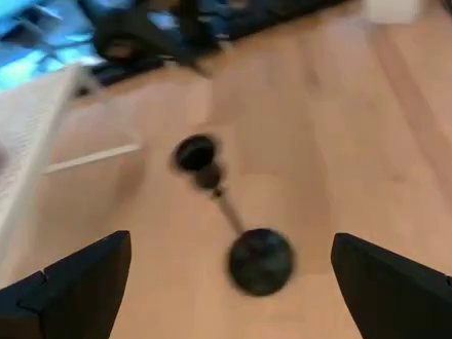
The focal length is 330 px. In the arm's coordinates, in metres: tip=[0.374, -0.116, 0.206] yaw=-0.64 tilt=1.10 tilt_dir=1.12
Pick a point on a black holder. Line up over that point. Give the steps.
Black holder: pixel (261, 256)
Going straight down, the gripper lands: below the picture
Offset right in the picture: about -0.021 m
Offset up in the picture: about 0.103 m
Picture right, in the arm's axes = (cos(yaw), sin(yaw)) = (cos(-0.64), sin(-0.64)) = (0.802, -0.597)
Picture up, in the arm's axes = (-sin(yaw), cos(yaw)) = (0.597, 0.802)
Move = offset right * picture right + offset up * picture up = -0.021 * (0.802, -0.597) + 0.103 * (0.597, 0.802) = (0.045, 0.095) m
New position = tip + move = (0.374, -0.116) + (0.045, 0.095) = (0.419, -0.021) m
Length of the move = sqrt(0.045^2 + 0.095^2) = 0.105 m
Lined up to begin with (within 0.02 m)? 0.105 >= 0.02, so no
